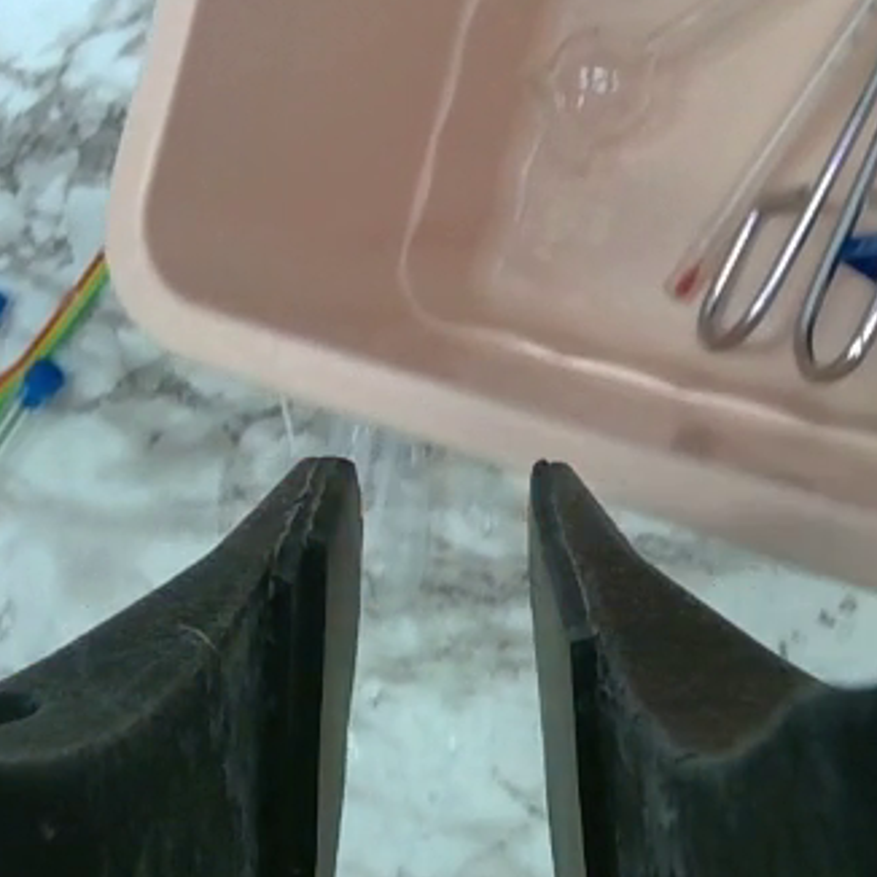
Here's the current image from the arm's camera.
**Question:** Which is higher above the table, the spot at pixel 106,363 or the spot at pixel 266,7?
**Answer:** spot at pixel 266,7

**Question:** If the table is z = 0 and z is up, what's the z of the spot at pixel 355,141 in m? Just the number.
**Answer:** 0.079

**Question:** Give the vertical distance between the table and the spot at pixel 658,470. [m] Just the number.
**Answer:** 0.145

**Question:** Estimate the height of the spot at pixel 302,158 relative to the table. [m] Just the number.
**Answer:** 0.099

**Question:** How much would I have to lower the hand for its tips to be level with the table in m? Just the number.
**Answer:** 0.203

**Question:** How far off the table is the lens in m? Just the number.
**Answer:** 0.338

